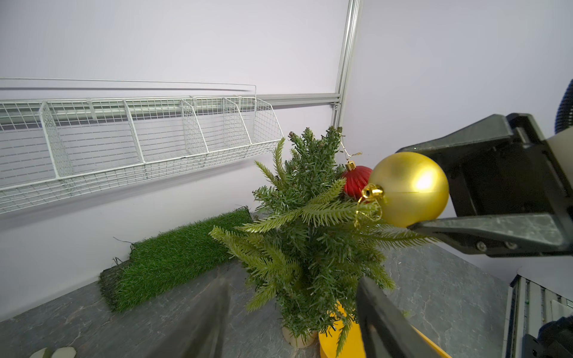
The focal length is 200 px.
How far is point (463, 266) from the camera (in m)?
0.622
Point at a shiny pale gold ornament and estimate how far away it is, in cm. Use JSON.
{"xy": [409, 187], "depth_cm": 13.4}
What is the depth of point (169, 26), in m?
0.440
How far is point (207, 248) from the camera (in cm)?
55.6
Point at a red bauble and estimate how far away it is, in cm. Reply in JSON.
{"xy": [357, 174], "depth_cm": 25.0}
